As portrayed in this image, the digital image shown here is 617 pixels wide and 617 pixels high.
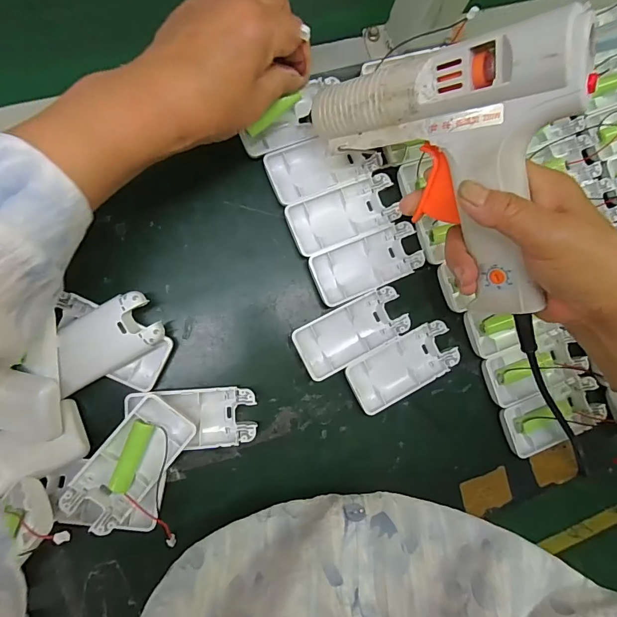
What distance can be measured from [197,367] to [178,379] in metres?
0.017

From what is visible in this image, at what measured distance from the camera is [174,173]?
1.046ft

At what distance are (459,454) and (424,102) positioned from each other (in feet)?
0.926

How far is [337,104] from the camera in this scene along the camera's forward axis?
276mm

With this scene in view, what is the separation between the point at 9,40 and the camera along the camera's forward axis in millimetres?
359

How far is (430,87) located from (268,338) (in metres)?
0.209

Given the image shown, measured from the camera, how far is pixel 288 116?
33.6cm

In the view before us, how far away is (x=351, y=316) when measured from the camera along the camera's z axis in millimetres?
333

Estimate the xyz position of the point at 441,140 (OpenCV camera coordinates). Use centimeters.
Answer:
(8.1, -10.3, 24.3)

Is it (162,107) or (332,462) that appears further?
(332,462)

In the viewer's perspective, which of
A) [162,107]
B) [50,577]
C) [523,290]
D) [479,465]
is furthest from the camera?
[479,465]

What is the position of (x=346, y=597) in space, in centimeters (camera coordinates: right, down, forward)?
(2.1, 16.1, 22.1)

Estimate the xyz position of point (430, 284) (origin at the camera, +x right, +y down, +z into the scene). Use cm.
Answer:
(10.7, -2.1, 34.9)

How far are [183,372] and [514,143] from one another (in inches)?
10.81

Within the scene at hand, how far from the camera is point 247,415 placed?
0.321 m

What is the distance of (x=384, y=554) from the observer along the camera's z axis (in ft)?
0.792

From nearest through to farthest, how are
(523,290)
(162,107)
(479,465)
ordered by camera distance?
1. (162,107)
2. (523,290)
3. (479,465)

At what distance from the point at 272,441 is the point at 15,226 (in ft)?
0.755

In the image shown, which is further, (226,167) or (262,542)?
(226,167)

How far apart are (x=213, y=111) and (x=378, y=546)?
277 millimetres

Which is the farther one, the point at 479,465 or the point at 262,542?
the point at 479,465

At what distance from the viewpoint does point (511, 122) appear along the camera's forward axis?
0.217 m

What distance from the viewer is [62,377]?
277mm
